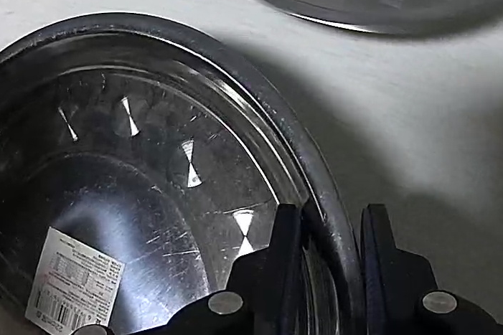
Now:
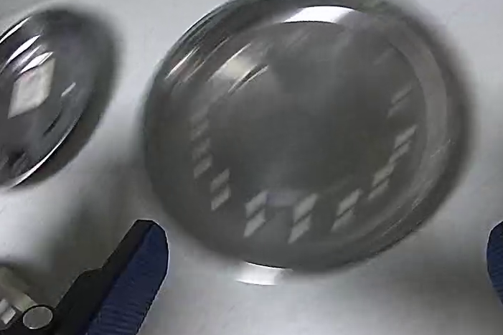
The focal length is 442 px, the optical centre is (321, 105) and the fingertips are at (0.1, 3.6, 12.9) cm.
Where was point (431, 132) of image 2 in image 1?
out of view
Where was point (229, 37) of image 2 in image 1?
out of view
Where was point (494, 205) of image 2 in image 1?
out of view
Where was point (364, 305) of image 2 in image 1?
[470, 75]
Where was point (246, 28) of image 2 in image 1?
out of view
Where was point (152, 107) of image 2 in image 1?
out of view
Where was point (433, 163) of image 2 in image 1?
out of view
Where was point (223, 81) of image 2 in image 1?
out of view
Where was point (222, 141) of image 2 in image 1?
out of view
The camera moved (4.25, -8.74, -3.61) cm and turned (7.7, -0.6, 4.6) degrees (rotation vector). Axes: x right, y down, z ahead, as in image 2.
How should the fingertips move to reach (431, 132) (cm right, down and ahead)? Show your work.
Match in image 1: out of view, so can't triangulate
Depth by eye ~ 24.1 cm
Right of the camera = (x - centre x) * depth / focal length = (431 - 321) * 24.1 / 442 = 6.0 cm
Down from the camera = (y - centre y) * depth / focal length = (132 - 105) * 24.1 / 442 = 1.5 cm
Offset = (right, down, depth) - fingertips = (6.0, 1.5, 24.1) - (0.1, 3.6, 12.9) = (5.9, -2.1, 11.2) cm
If I closed now, would that point be between the fingertips? no
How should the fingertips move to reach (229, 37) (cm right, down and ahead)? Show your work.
Match in image 1: out of view, so can't triangulate
Depth by eye ~ 28.4 cm
Right of the camera ~ -6.1 cm
Down from the camera ~ -4.5 cm
Offset = (right, down, depth) - fingertips = (-6.1, -4.5, 28.4) - (0.1, 3.6, 12.9) = (-6.2, -8.1, 15.5) cm
If I closed now, would that point be between the fingertips? no
